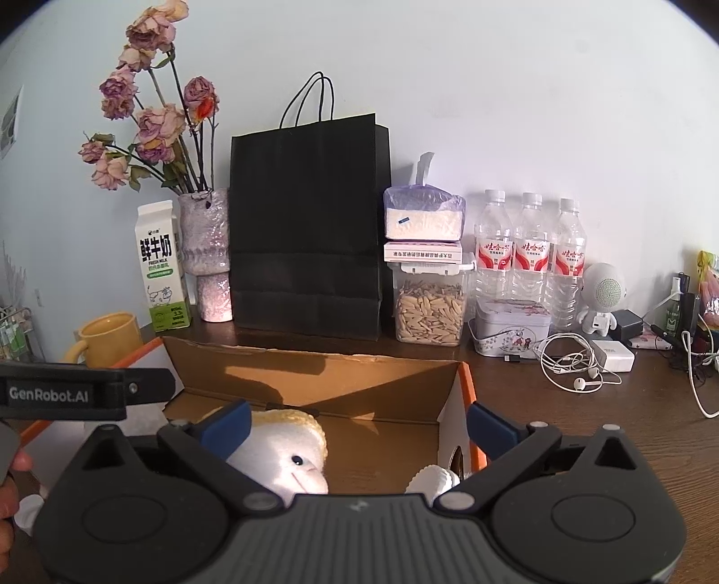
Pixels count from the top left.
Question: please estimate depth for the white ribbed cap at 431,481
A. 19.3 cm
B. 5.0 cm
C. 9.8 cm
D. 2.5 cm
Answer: A

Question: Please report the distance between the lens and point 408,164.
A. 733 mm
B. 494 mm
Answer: B

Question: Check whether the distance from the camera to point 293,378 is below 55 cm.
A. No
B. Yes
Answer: B

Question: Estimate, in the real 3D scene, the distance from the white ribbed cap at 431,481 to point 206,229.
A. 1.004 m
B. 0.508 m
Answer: B

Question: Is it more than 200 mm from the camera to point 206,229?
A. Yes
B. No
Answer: A

